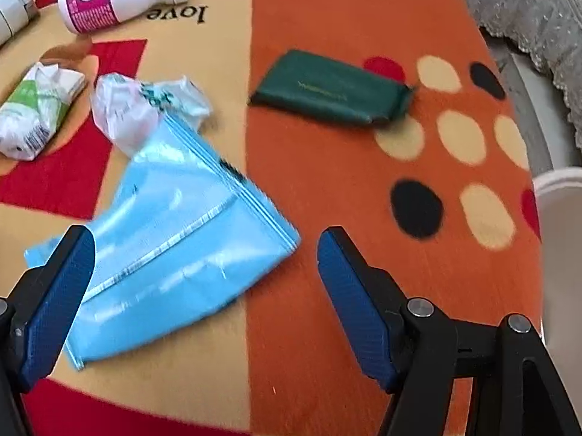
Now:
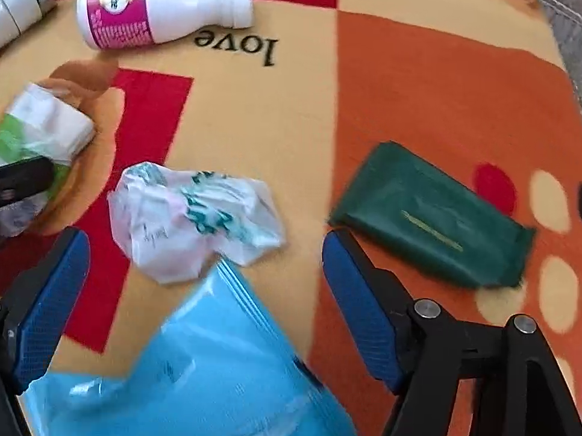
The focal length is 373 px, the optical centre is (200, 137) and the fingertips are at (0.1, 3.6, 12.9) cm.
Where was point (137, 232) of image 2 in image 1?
[111, 117]
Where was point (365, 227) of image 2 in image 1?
[271, 98]
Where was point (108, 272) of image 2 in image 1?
[95, 163]
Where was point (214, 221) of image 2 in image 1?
[160, 95]
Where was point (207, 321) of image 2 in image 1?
[160, 152]
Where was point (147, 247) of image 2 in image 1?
[118, 122]
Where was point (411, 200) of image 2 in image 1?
[304, 76]
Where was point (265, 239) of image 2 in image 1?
[199, 110]
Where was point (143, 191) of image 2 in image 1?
[113, 85]
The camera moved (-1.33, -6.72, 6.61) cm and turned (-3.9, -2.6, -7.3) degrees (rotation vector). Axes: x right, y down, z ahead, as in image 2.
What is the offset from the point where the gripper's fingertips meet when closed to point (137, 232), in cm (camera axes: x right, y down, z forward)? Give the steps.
In image 1: (111, 117)
Lens distortion: small
With the camera's turn undone = (111, 117) rotated by (3.9, 2.6, 7.3) degrees = (133, 82)
Disparity in y = 82 - 232 = -150 px
Pixels from centre = 82 - 137 = -55 px
Depth = (focal length * move down - pixels from centre * move ahead) / disparity = (373 * (-6.72) - (-55) * 6.61) / (-150) = (-2506.56 - (-363.55)) / (-150) = -2143.01 / (-150) = 14.3 cm
Right of the camera ≈ -2.5 cm
Down from the camera ≈ 3.8 cm
Offset = (right, down, depth) - fingertips = (-2.5, 3.8, 14.3) - (0.1, 3.6, 12.9) = (-2.6, 0.2, 1.4) cm
Would the fingertips close on that exact spot? maybe
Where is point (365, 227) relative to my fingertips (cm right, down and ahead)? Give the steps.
In image 1: (271, 98)
Lens distortion: large, but it mostly cancels out here
With the camera's turn undone = (271, 98) rotated by (3.9, 2.6, 7.3) degrees = (295, 82)
Disparity in y = 82 - 227 = -145 px
Pixels from centre = 82 - 137 = -55 px
Depth = (focal length * move down - pixels from centre * move ahead) / disparity = (373 * (-6.72) - (-55) * 6.61) / (-145) = (-2506.56 - (-363.55)) / (-145) = -2143.01 / (-145) = 14.8 cm
Right of the camera ≈ 7.2 cm
Down from the camera ≈ 3.9 cm
Offset = (right, down, depth) - fingertips = (7.2, 3.9, 14.8) - (0.1, 3.6, 12.9) = (7.1, 0.3, 1.9) cm
Would the fingertips close on that exact spot? no
